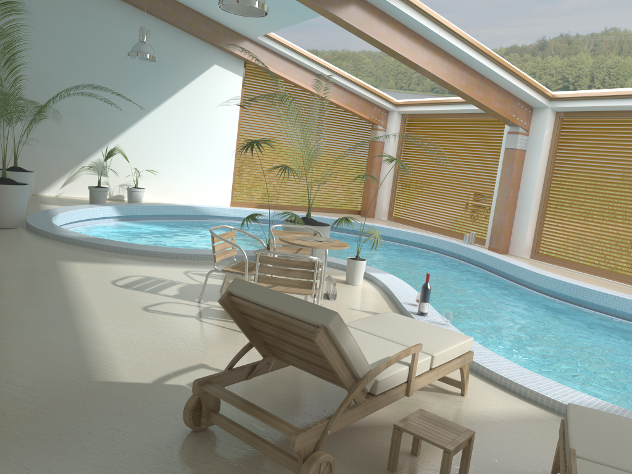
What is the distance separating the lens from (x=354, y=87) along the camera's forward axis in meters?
14.4

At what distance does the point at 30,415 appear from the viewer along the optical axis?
293cm

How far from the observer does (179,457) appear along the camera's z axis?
2705mm

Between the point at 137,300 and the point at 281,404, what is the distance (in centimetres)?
237

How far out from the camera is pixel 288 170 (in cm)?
641

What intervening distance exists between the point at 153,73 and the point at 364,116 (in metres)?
5.66

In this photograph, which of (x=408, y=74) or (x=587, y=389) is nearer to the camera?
(x=587, y=389)

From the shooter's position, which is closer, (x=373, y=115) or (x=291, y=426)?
(x=291, y=426)

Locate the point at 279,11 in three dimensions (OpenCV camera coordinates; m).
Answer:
(-0.70, -4.40, 10.68)

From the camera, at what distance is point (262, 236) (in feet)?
38.2

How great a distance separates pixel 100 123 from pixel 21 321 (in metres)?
8.90

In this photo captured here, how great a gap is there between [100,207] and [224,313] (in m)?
6.59

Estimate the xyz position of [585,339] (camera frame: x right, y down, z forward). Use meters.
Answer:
(3.29, 1.25, 6.68)

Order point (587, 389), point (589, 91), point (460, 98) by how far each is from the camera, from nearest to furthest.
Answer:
point (587, 389)
point (589, 91)
point (460, 98)

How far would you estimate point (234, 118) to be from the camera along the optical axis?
1367 cm

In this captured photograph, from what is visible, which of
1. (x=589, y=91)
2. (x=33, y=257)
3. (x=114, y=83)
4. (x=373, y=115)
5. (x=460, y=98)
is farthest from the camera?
(x=373, y=115)

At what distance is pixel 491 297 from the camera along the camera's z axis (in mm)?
8434

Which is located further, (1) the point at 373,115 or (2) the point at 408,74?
(2) the point at 408,74

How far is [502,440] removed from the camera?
130 inches

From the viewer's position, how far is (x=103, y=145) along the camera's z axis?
40.5 feet

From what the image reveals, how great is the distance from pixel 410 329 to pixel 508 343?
2.85 meters

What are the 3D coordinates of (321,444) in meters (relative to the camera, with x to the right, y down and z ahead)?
(0.03, 0.96, 2.52)

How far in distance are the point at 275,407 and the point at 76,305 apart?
2.42m
